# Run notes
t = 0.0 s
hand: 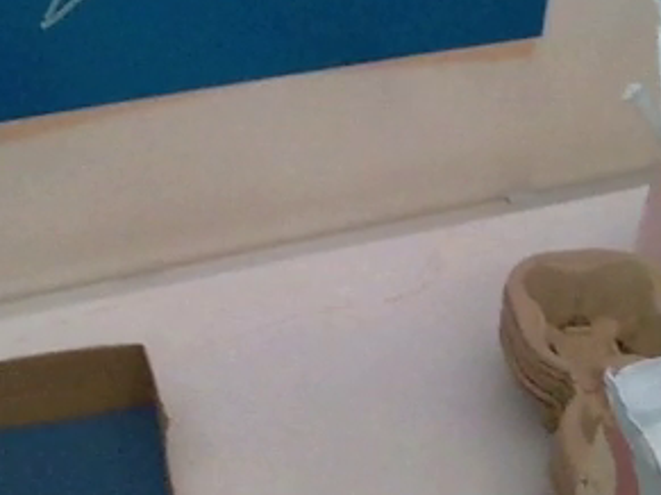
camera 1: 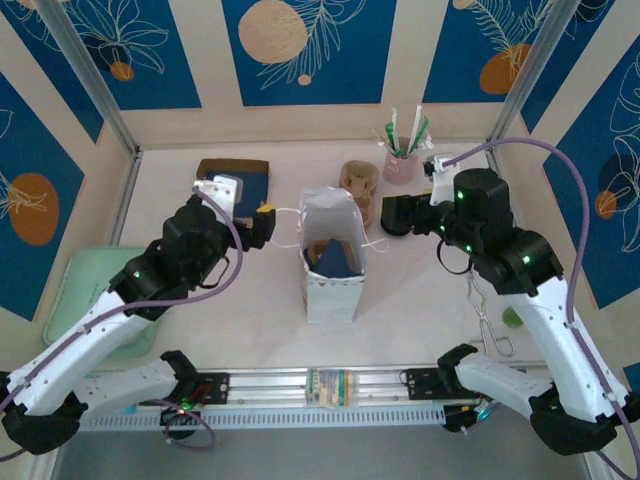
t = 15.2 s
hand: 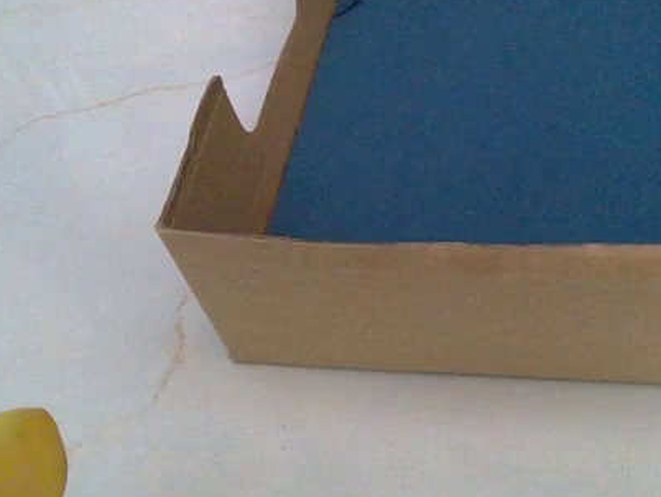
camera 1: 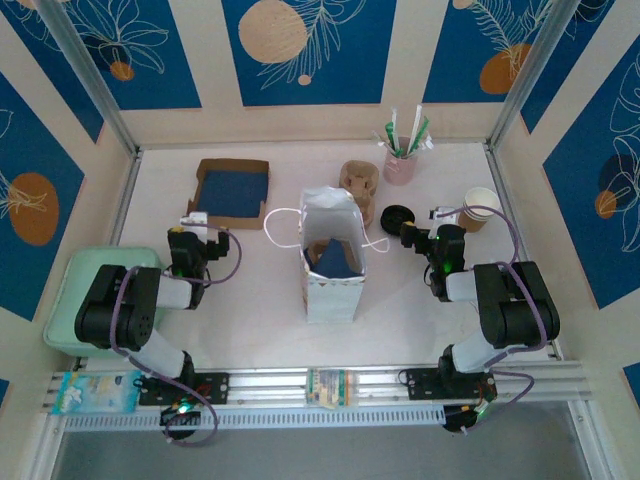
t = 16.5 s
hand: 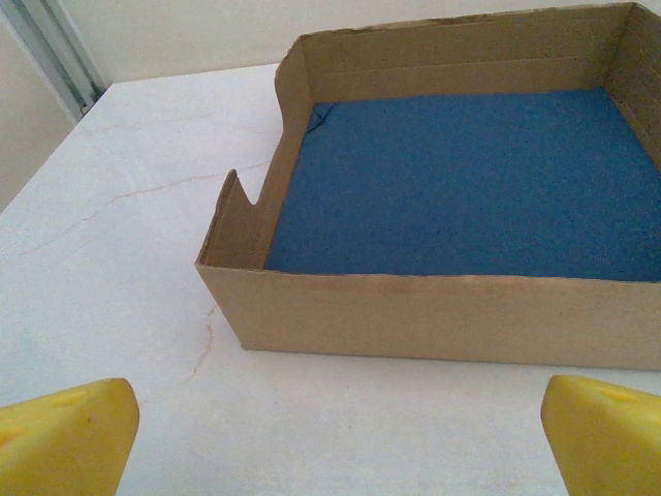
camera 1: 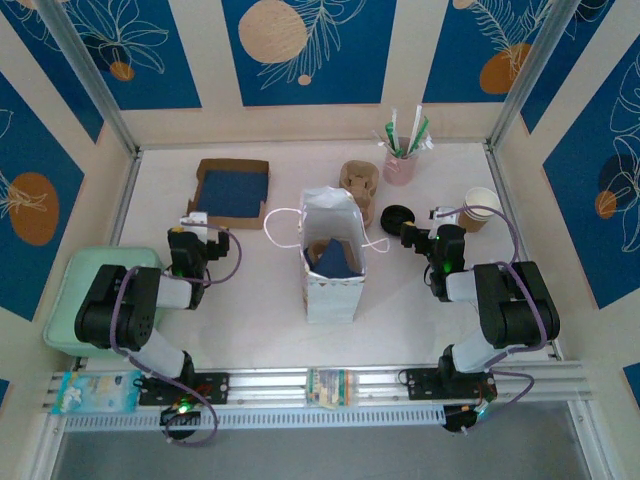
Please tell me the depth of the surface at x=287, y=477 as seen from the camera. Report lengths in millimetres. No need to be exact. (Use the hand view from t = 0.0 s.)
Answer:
524 millimetres
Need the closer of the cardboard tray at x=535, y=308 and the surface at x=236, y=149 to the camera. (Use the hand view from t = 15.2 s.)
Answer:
the cardboard tray at x=535, y=308
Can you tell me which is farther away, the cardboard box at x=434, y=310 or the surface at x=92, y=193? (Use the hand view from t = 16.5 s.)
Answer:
the surface at x=92, y=193
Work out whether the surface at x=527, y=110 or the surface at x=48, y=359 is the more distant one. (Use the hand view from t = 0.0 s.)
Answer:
the surface at x=527, y=110
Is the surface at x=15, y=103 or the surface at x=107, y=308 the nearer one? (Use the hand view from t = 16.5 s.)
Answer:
the surface at x=107, y=308
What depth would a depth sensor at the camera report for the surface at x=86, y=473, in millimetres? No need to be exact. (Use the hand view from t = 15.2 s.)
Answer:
176 millimetres
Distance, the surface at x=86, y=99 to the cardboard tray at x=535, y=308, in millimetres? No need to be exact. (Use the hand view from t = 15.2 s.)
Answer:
223 millimetres
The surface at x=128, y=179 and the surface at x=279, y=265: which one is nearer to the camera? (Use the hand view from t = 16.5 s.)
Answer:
the surface at x=279, y=265
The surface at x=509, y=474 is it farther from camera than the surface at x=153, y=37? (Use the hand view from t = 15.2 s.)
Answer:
nope
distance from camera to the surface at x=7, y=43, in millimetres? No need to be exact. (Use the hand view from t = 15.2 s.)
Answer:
327 millimetres
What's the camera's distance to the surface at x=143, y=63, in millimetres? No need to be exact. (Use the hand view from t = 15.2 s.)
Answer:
293 millimetres
